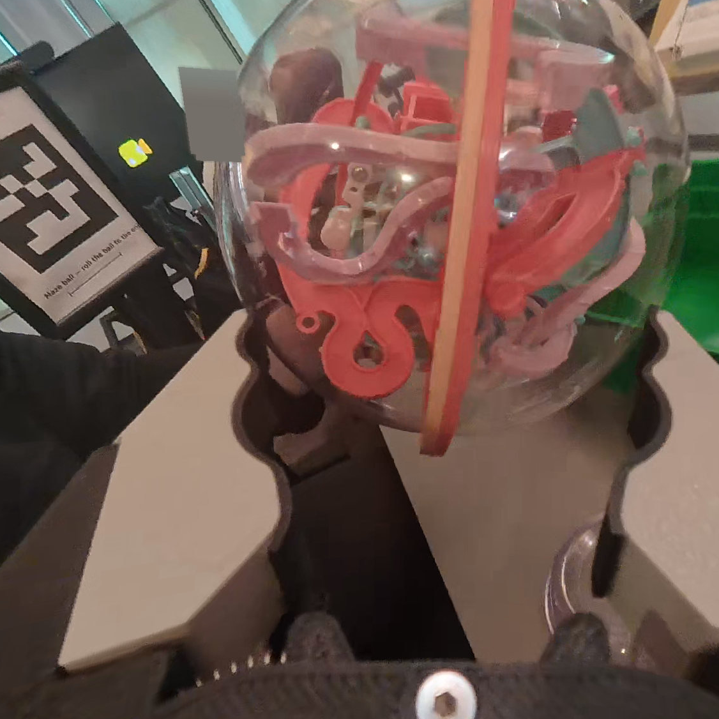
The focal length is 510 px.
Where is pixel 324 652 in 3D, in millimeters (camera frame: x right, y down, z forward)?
(-3, 32, 59)

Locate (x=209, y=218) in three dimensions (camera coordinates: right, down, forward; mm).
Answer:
(-521, -518, 2012)

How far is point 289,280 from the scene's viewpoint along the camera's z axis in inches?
4.71

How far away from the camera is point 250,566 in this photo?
0.230ft

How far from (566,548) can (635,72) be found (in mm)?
289

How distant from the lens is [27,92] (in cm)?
80.4

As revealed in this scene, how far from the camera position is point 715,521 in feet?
0.212

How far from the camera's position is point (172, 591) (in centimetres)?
6.9

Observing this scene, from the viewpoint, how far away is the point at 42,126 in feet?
2.670

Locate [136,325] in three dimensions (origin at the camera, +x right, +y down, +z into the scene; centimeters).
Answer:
(-34.2, -5.6, 90.5)

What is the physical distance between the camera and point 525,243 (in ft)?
0.337

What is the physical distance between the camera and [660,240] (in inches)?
4.45

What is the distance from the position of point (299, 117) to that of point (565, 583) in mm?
307

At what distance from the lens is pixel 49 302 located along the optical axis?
80.0 cm
